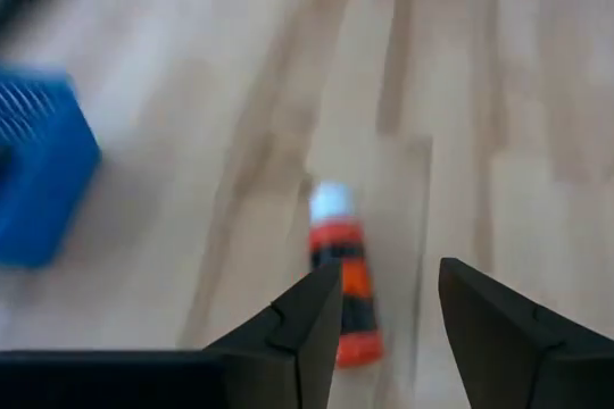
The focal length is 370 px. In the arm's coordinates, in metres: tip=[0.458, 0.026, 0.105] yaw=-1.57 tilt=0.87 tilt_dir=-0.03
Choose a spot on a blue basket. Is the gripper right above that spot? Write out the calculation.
Blue basket: pixel (55, 158)
Going straight down, the gripper lands at: (374, 331)
Error right in the image ≈ -0.188 m
Error up in the image ≈ 0.094 m
Image right, in the arm's axes = (cos(yaw), sin(yaw)) = (cos(-1.57), sin(-1.57)) = (0.001, -1.000)
Image up, in the arm's axes = (-sin(yaw), cos(yaw)) = (1.000, 0.001)
Move = error right × image right + error up × image up = -0.188 × (0.001, -1.000) + 0.094 × (1.000, 0.001) = (0.094, 0.188) m
Target = tip + move = (0.458, 0.026) + (0.094, 0.188) = (0.552, 0.214) m
Length of the move = √(0.094² + 0.188²) = 0.210 m
Lined up (within 0.02 m)? 0.210 ≥ 0.02, so no
